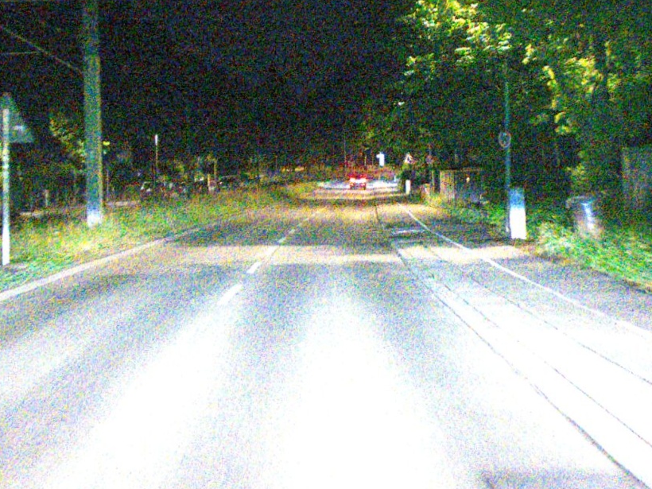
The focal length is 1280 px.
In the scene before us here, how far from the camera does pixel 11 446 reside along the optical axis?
24.9 feet

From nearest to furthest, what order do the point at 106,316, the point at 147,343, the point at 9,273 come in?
1. the point at 147,343
2. the point at 106,316
3. the point at 9,273

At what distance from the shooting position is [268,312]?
49.9ft

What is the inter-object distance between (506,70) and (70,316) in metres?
19.0

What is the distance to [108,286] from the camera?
61.7ft

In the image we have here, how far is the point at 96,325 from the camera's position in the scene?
13.8 m

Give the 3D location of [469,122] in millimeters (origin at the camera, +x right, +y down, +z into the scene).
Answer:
(3460, -2793, 30792)

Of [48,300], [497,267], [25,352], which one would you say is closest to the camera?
[25,352]

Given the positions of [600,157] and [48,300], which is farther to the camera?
[600,157]

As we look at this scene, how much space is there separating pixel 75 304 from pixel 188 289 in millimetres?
2355

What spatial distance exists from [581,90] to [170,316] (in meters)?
15.5

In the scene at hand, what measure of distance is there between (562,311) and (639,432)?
656cm

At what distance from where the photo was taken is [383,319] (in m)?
14.5

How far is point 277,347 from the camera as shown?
12.0 meters

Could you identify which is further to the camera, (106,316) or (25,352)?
(106,316)

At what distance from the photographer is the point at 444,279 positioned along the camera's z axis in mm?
18972

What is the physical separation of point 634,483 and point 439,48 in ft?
86.8

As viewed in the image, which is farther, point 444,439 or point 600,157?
point 600,157

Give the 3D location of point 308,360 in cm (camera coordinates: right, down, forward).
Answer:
(-15, 95, 1105)

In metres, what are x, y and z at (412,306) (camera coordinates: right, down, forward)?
(1.07, 0.73, 16.00)

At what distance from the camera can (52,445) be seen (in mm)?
7551

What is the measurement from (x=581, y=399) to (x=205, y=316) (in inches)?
263

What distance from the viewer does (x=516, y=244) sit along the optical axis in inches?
1066
